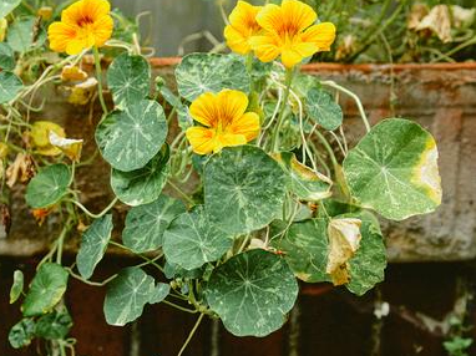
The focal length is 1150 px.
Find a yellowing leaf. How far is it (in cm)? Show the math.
Location: (342, 247)
Opposite edges: (335, 284), (347, 218)
Span in the image = sqrt((347 - 335)^2 + (284 - 218)^2) = 67 px
Physical span: about 5.0 cm
Distance from the camera = focal length * physical span / span in the image = 1150 * 5.0 / 67 = 85.8 cm
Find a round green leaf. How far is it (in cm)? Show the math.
Location: (395, 169)
Opposite edges: (371, 128), (420, 214)
Span in the image = sqrt((420 - 371)^2 + (214 - 128)^2) = 99 px
Physical span: about 7.7 cm
Distance from the camera = focal length * physical span / span in the image = 1150 * 7.7 / 99 = 89.4 cm
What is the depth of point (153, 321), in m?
1.102
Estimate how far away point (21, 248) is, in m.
1.070
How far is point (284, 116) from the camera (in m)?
0.930
